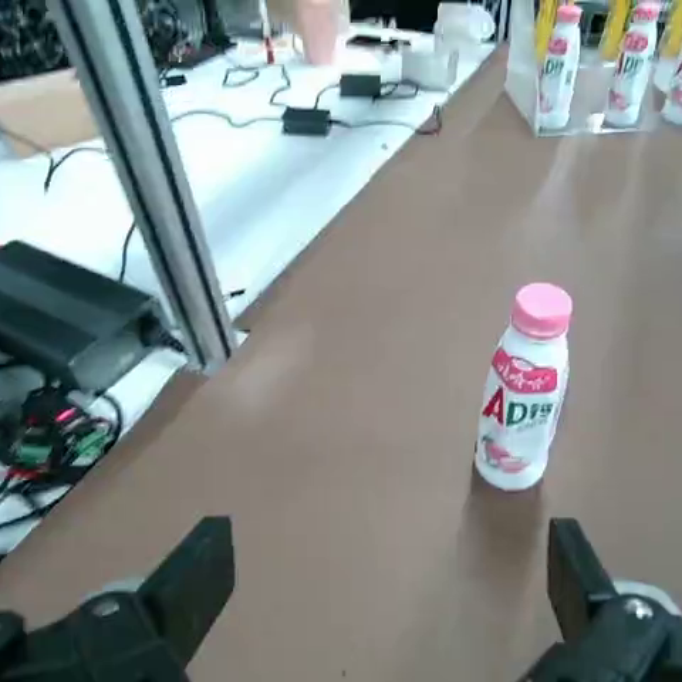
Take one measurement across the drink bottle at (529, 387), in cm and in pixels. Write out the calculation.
Physical size ~ 6.1 cm
Opposite edges: (486, 376), (565, 397)
Size in pixels = sqrt((565 - 486)**2 + (397 - 376)**2) = 82 px
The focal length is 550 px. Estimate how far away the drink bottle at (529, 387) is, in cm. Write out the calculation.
Depth = focal length * physical size / size in pixels = 550 * 6.1 / 82 = 40.9 cm
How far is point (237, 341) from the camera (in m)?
0.622
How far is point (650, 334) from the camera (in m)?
0.647
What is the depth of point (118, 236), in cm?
78.5
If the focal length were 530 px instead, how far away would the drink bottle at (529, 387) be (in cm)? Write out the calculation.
Depth = focal length * physical size / size in pixels = 530 * 6.1 / 82 = 39.4 cm
